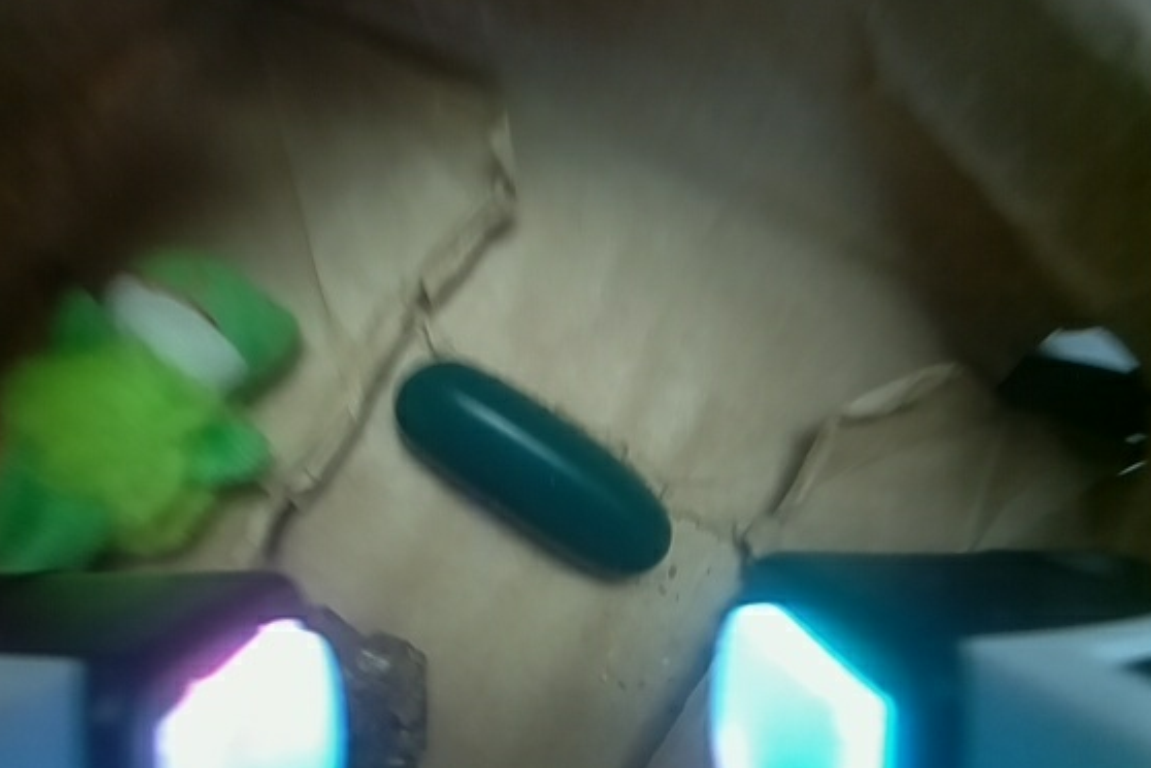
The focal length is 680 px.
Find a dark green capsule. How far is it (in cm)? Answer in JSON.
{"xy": [533, 463], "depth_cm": 14.9}
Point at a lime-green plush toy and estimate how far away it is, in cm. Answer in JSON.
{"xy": [120, 413], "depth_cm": 12.6}
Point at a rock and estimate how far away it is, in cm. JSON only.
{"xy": [388, 705], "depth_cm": 14.5}
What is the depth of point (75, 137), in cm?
16.2
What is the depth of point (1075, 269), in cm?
13.0
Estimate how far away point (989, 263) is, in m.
0.162
